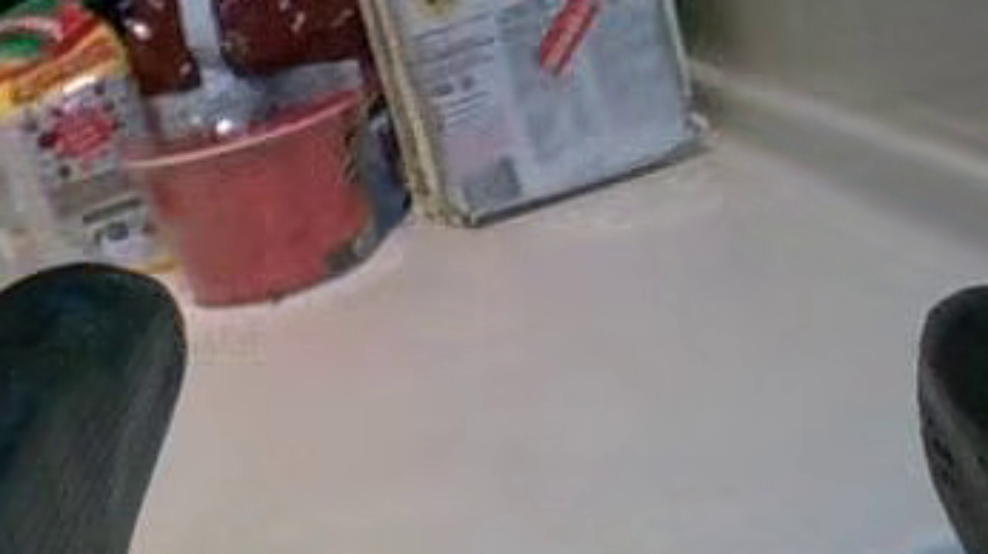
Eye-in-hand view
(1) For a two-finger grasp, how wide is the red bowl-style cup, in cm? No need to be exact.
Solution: 10
